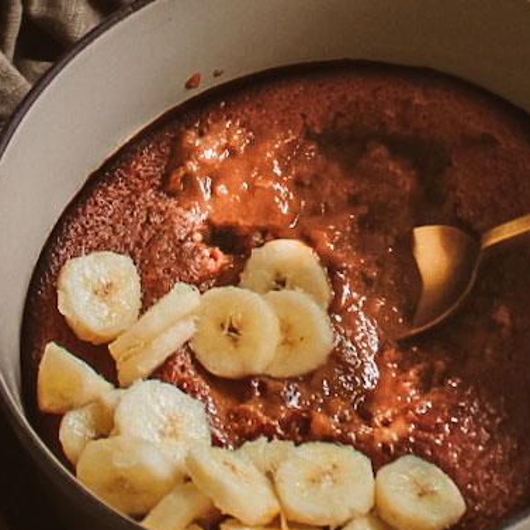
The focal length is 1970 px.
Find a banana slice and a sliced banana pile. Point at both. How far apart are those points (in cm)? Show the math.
Banana slice: at (127, 473), depth: about 63.0 cm
Sliced banana pile: at (241, 481), depth: about 62.1 cm
Gap across the image: about 3.7 cm
Depth gap = 63.0 - 62.1 = 0.9 cm
Distance = sqrt(gap across the image^2 + depth gap^2) = sqrt(3.7^2 + 0.9^2) = 3.8 cm
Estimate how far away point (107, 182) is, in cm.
75.1
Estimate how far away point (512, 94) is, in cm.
75.8
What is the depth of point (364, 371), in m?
0.69
